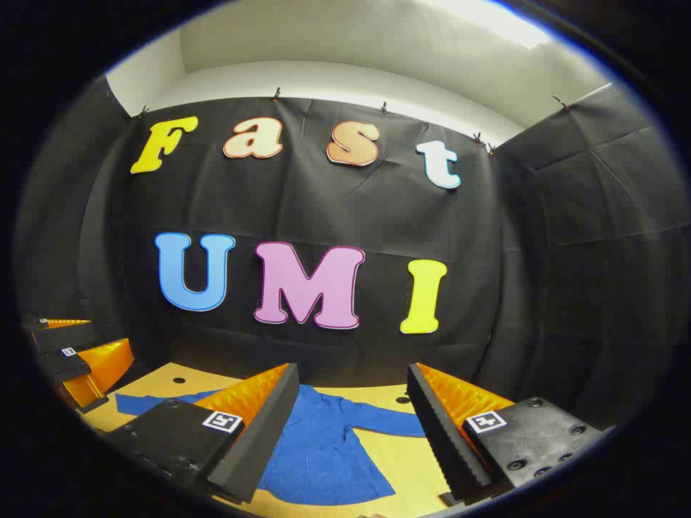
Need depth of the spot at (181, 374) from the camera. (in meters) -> That's 0.628 meters.
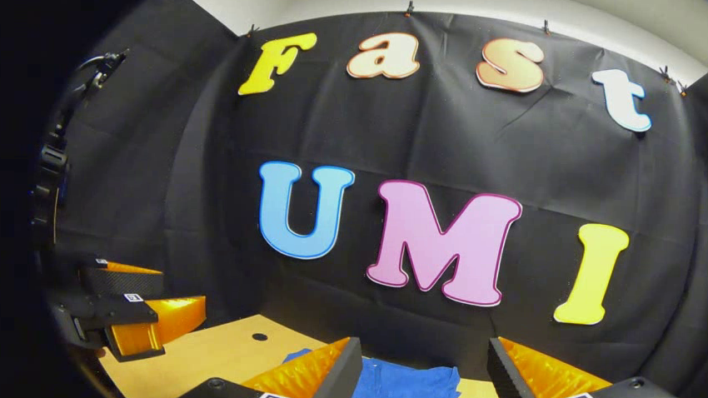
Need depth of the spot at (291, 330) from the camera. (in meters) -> That's 0.784 meters.
